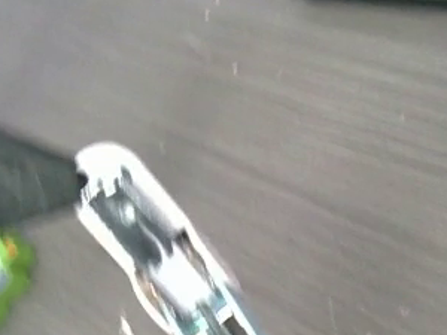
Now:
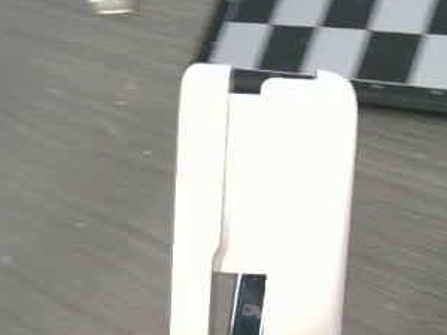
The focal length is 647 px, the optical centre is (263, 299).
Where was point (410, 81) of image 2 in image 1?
out of view
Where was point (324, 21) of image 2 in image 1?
out of view
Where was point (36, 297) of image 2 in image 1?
hidden
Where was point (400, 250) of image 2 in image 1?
out of view
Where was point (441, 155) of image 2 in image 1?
out of view
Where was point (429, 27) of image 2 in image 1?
out of view
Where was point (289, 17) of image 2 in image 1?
out of view
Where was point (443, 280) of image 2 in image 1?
out of view
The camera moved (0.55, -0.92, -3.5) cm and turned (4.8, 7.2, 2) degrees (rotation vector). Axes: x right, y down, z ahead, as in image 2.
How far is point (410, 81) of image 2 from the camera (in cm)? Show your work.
In image 1: out of view, so can't triangulate
Estimated depth ≈ 38.4 cm
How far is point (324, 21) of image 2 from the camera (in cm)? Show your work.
In image 1: out of view, so can't triangulate
Estimated depth ≈ 42.0 cm
